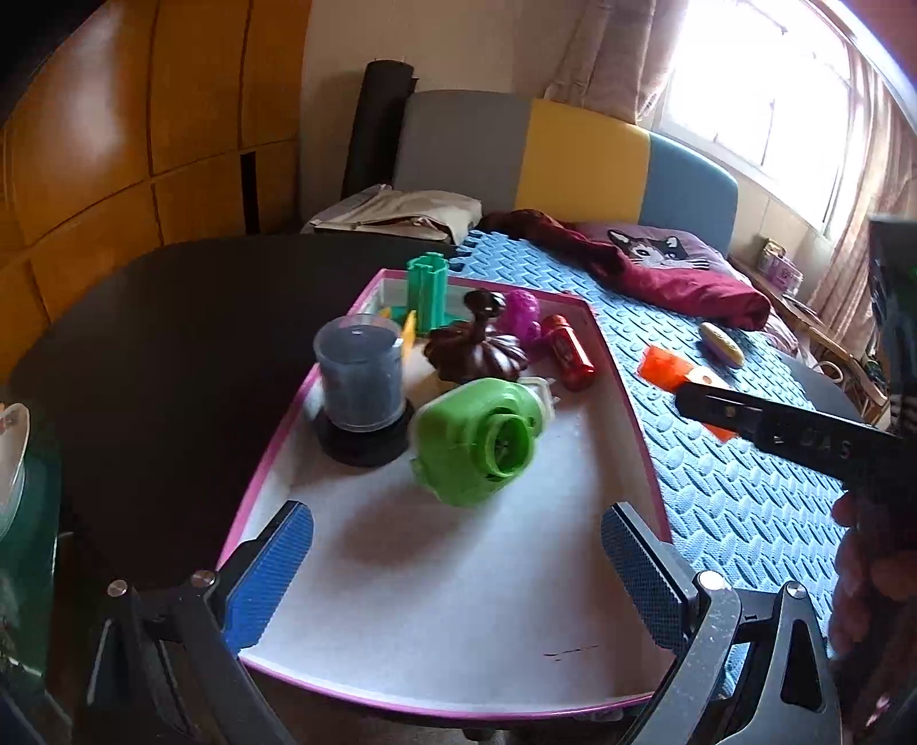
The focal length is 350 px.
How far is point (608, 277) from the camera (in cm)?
41.8
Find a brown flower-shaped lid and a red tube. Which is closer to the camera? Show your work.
Brown flower-shaped lid: pixel (463, 350), depth ≈ 20.5 cm
Red tube: pixel (577, 373), depth ≈ 23.6 cm
Comparison: 20.5 < 23.6
Answer: brown flower-shaped lid
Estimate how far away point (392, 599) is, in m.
0.132
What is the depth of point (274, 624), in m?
0.113
